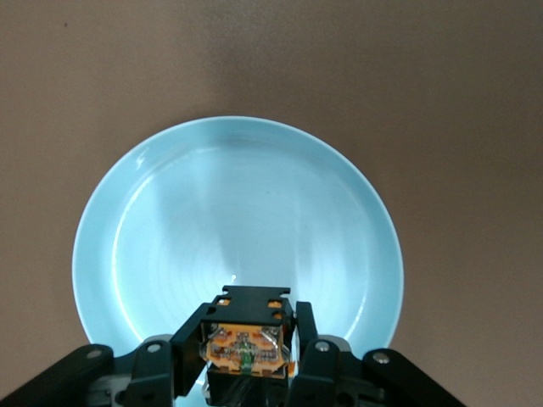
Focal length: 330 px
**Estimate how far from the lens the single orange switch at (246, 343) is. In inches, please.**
Estimated at 4.9 in.

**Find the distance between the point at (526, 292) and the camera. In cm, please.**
19.8 cm.

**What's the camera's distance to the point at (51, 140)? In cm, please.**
19.4 cm or so.

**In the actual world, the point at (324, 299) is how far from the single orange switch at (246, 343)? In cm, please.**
About 8.3 cm.

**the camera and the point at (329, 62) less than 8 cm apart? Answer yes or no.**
no

